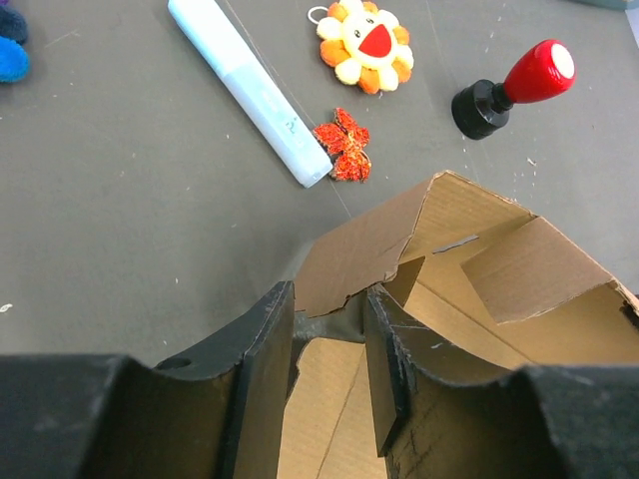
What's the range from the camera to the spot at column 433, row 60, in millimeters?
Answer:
303
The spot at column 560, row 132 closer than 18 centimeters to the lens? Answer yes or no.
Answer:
no
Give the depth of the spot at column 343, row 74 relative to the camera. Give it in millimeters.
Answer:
242
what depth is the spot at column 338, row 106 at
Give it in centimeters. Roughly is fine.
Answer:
25
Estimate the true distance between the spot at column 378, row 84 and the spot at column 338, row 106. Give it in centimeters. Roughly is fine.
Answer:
3
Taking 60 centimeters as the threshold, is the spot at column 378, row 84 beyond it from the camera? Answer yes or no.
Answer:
no
